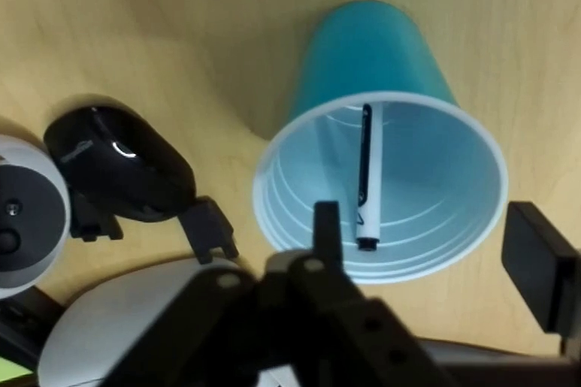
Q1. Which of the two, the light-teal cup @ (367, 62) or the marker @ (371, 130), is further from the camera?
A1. The marker is the more distant one.

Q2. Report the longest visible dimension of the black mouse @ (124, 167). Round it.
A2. I'd guess 9 centimeters.

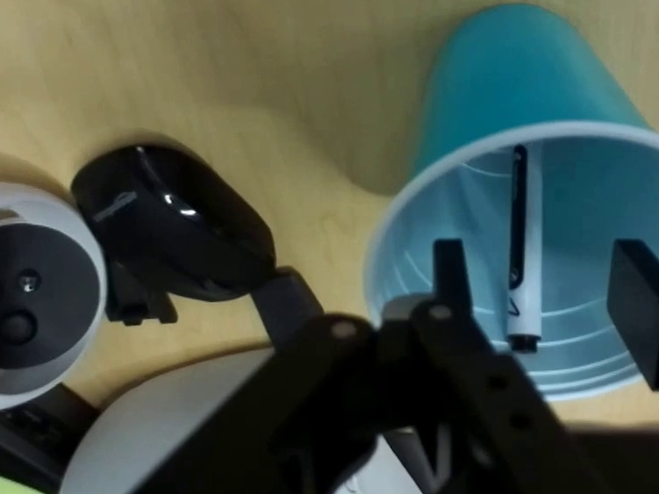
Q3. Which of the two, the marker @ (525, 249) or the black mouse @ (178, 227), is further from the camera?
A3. The black mouse is the more distant one.

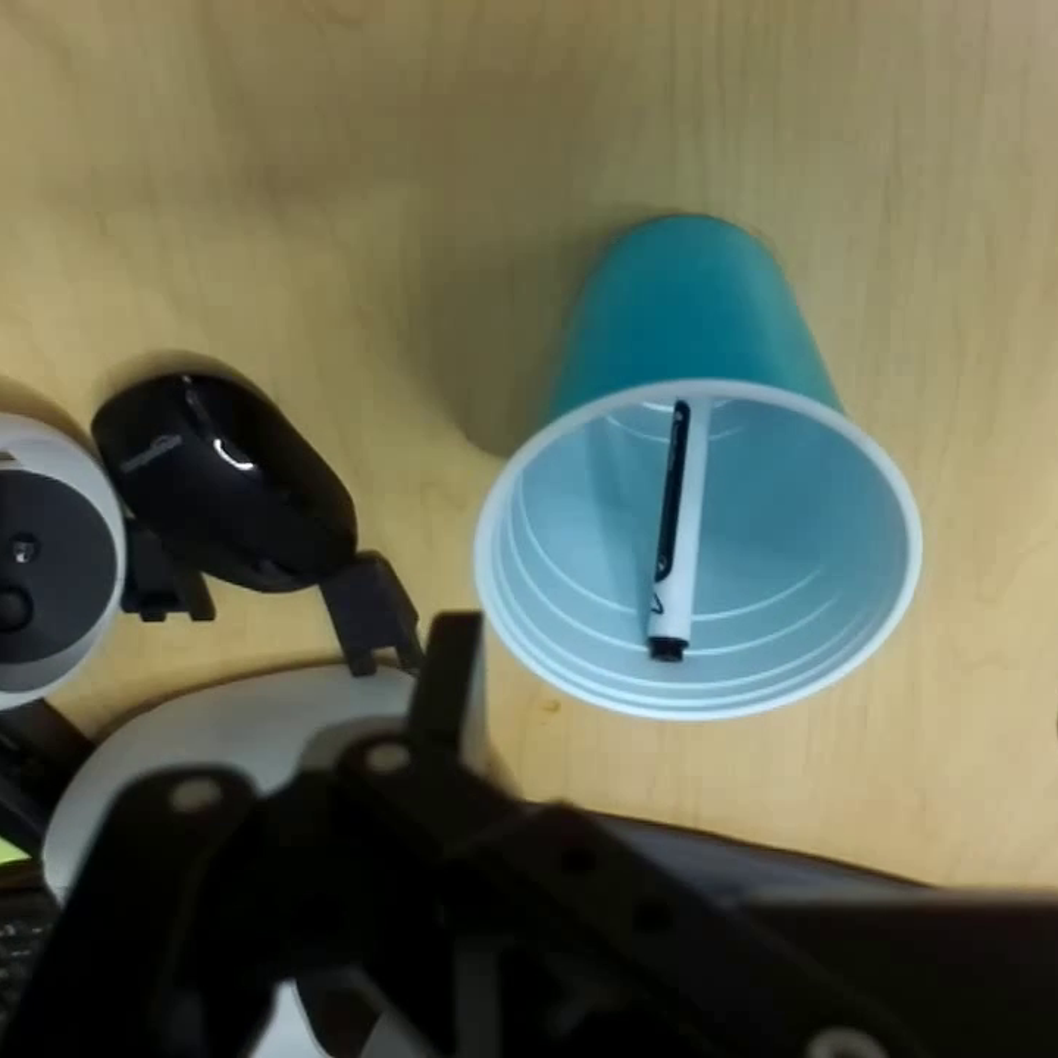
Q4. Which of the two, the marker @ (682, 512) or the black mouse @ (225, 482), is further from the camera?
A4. The black mouse is the more distant one.

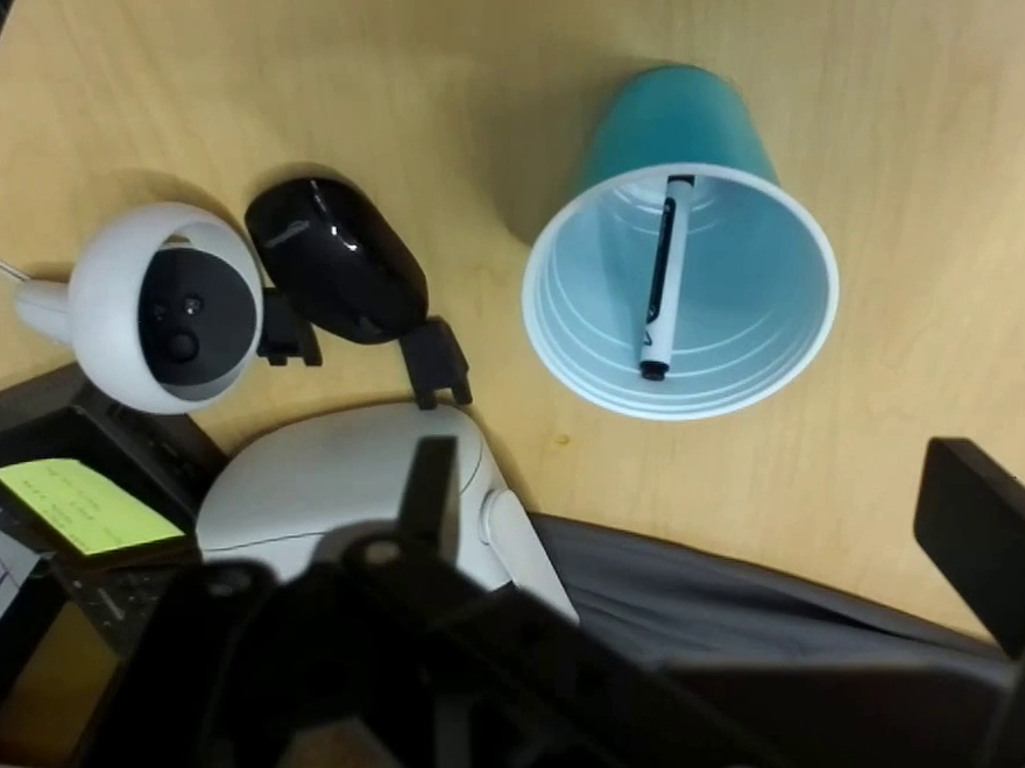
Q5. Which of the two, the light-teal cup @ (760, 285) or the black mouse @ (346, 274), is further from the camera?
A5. The black mouse is the more distant one.

